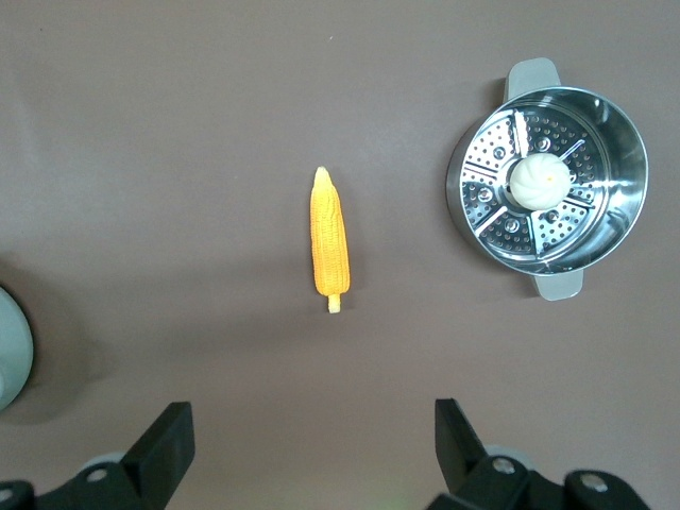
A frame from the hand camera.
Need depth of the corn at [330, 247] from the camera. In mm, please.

570

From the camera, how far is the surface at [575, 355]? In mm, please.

632

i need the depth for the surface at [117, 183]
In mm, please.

603

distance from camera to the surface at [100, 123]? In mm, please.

590

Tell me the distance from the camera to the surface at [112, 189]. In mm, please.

604

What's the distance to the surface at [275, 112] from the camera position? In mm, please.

585

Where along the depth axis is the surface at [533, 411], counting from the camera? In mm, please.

647

